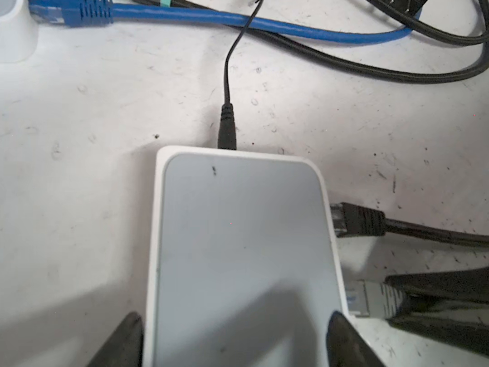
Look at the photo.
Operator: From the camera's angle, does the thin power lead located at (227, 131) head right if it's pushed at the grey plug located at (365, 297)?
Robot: Yes.
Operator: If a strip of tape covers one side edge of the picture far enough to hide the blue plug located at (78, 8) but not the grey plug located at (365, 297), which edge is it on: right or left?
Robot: Left.
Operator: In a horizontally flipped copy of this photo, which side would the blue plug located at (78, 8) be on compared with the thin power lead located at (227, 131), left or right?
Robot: Right.
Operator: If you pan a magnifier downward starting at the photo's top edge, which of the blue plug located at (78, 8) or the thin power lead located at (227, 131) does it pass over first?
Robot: The blue plug.
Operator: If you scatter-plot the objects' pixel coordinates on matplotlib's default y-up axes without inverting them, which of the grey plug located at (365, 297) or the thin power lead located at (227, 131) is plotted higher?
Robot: The grey plug.
